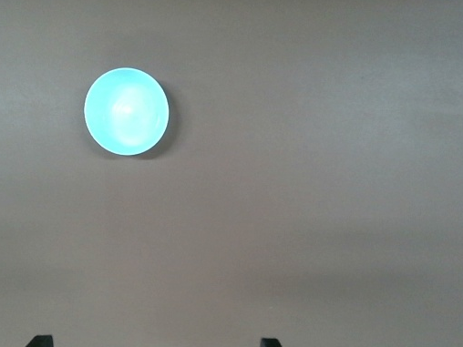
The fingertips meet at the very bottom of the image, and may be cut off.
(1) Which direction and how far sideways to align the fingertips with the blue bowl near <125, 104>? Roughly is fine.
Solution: left: 7 cm
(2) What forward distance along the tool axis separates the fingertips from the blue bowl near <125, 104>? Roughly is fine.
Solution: 40 cm
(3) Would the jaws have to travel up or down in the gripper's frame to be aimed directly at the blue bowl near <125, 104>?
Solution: up
